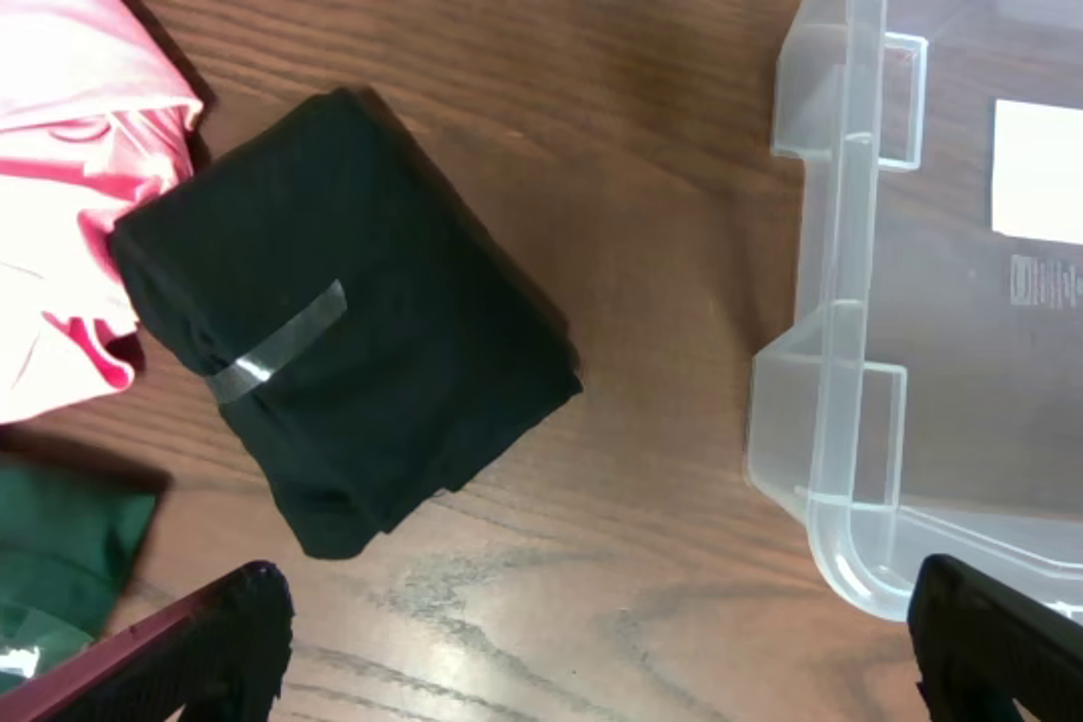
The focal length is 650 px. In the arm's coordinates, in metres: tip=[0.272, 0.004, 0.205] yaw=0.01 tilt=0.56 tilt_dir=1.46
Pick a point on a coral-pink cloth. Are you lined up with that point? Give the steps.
Coral-pink cloth: at (71, 109)
Going straight down, the gripper lands at: (549, 479)
Error right in the image ≈ -0.205 m
Error up in the image ≈ 0.156 m
Image right, in the arm's axes = (cos(yaw), sin(yaw)) = (cos(0.01), sin(0.01)) = (1.000, 0.010)
Image up, in the arm's axes = (-sin(yaw), cos(yaw)) = (-0.010, 1.000)
Move = error right × image right + error up × image up = -0.205 × (1.000, 0.010) + 0.156 × (-0.010, 1.000) = (-0.207, 0.154) m
Goal = tip + move = (0.272, 0.004) + (-0.207, 0.154) = (0.065, 0.158) m
Distance to move = √((-0.207)² + 0.154²) = 0.258 m
Lined up (within 0.02 m)? 0.258 ≥ 0.02, so no
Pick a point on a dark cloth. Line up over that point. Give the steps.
Dark cloth: at (432, 374)
Going straight down, the gripper lands at: (549, 479)
Error right in the image ≈ -0.050 m
Error up in the image ≈ 0.045 m
Image right, in the arm's axes = (cos(yaw), sin(yaw)) = (cos(0.01), sin(0.01)) = (1.000, 0.010)
Image up, in the arm's axes = (-sin(yaw), cos(yaw)) = (-0.010, 1.000)
Move = error right × image right + error up × image up = -0.050 × (1.000, 0.010) + 0.045 × (-0.010, 1.000) = (-0.050, 0.044) m
Goal = tip + move = (0.272, 0.004) + (-0.050, 0.044) = (0.222, 0.048) m
Distance to move = √((-0.050)² + 0.044²) = 0.067 m
Lined up before moving (within 0.02 m)? 0.067 ≥ 0.02, so no
